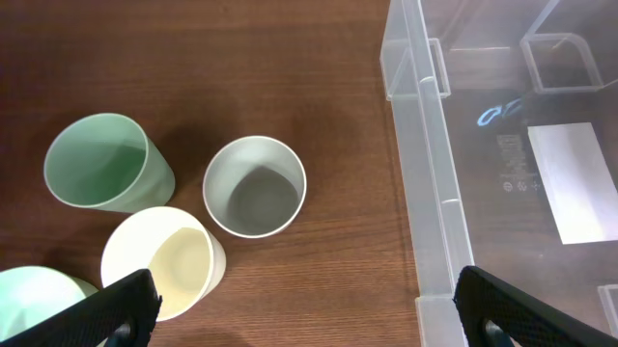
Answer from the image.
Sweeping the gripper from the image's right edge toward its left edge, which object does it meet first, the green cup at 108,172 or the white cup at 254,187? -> The white cup
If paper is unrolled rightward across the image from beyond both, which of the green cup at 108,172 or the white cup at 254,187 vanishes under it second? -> The white cup
